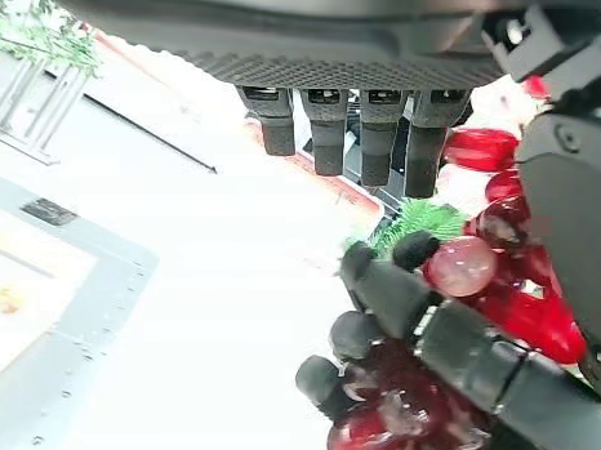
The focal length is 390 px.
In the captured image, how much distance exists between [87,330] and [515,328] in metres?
0.783

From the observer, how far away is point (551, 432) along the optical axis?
0.110m

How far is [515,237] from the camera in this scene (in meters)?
0.135

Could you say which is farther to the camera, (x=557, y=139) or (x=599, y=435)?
(x=599, y=435)

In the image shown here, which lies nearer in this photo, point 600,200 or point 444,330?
point 600,200

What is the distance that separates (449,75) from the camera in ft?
0.217

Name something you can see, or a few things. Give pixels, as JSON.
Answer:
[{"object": "grapes", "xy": [506, 286]}]

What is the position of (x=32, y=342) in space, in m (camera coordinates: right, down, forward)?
(-0.394, 0.173, 0.641)

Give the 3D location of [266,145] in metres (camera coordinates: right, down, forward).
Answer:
(-0.012, -0.030, 0.146)

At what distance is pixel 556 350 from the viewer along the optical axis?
0.384 ft

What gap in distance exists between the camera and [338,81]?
0.075 meters

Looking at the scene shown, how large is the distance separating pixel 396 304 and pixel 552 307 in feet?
0.172

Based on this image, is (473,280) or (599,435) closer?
(599,435)

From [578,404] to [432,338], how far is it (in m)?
0.045

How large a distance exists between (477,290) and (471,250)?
15mm

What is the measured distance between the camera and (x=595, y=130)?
51 millimetres

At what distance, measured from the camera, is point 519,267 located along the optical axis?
13.5 cm

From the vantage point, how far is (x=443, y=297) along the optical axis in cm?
14.0
